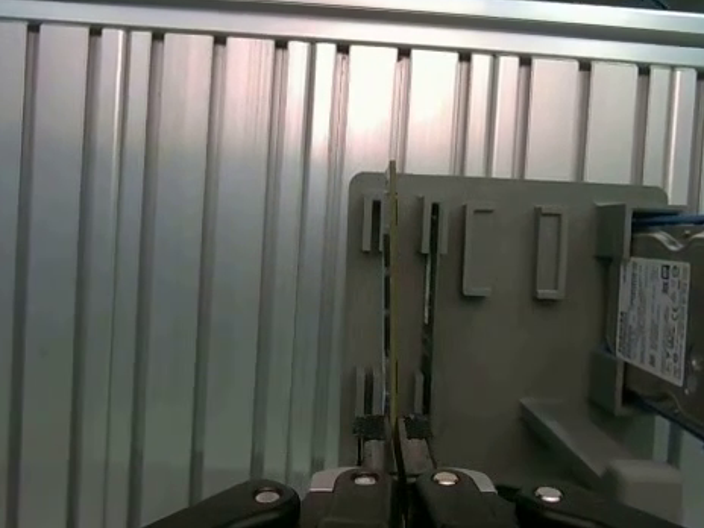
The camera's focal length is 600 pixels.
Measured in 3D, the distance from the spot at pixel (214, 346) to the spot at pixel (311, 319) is seven centimetres.
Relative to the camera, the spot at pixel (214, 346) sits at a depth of thirty-nine centimetres.
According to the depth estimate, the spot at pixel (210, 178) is thirty-nine centimetres from the camera.
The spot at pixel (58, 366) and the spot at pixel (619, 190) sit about thirty-eight centimetres from each other.
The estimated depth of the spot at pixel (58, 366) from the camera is thirty-nine centimetres.
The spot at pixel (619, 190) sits thirty-nine centimetres from the camera.
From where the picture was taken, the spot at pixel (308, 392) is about thirty-nine centimetres away.
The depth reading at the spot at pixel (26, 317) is thirty-nine centimetres.
